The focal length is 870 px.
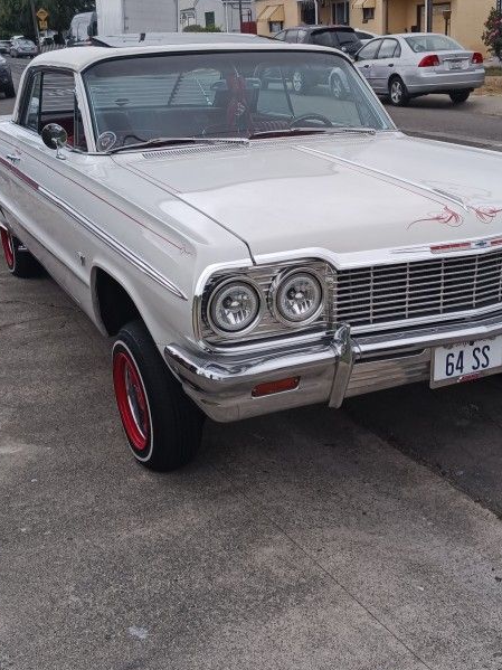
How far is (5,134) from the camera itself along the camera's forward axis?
19.3 ft

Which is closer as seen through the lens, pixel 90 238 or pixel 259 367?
pixel 259 367

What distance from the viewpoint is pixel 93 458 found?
3854mm

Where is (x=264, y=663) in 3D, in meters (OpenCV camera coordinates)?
(0.04, 0.97, 2.59)

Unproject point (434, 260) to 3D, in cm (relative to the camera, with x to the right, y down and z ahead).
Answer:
(65, -27, 303)

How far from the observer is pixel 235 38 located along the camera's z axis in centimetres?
512

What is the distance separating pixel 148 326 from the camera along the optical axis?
10.7 ft

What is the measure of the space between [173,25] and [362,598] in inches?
1036

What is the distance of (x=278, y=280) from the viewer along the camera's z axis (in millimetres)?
2866

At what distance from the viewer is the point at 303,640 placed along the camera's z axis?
2.68 meters

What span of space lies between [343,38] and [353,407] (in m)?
17.5

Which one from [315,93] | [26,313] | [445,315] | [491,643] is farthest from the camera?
[26,313]

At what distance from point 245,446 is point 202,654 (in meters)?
1.35

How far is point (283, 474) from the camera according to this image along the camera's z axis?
144 inches

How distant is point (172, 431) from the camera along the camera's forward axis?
136 inches

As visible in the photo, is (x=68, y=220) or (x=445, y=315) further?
(x=68, y=220)

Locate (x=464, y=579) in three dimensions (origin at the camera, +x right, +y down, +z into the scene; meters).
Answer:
(0.72, 0.83, 2.92)

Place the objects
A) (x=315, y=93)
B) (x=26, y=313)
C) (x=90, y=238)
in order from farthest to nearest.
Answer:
1. (x=26, y=313)
2. (x=315, y=93)
3. (x=90, y=238)

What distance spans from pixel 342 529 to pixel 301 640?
2.07 ft

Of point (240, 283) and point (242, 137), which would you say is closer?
point (240, 283)

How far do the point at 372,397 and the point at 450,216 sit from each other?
1405 millimetres

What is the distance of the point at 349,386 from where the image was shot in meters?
3.04

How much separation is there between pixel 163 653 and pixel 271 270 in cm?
123
